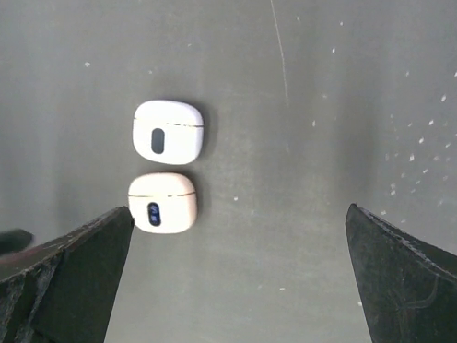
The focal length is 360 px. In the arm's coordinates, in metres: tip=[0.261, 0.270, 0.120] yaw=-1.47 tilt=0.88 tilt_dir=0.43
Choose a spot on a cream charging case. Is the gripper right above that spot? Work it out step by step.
Cream charging case: pixel (162, 198)
Going straight down, the gripper lands at: (296, 186)
Offset right in the image ≈ -0.093 m
Offset up in the image ≈ -0.011 m
Image right, in the arm's axes = (cos(yaw), sin(yaw)) = (cos(-1.47), sin(-1.47)) = (0.101, -0.995)
Image up, in the arm's axes = (-sin(yaw), cos(yaw)) = (0.995, 0.101)
Move = offset right × image right + offset up × image up = -0.093 × (0.101, -0.995) + (-0.011) × (0.995, 0.101) = (-0.020, 0.091) m
Goal = tip + move = (0.261, 0.270) + (-0.020, 0.091) = (0.241, 0.361) m
Length of the move = √((-0.020)² + 0.091²) = 0.093 m
Lined up (within 0.02 m)? 0.093 ≥ 0.02, so no
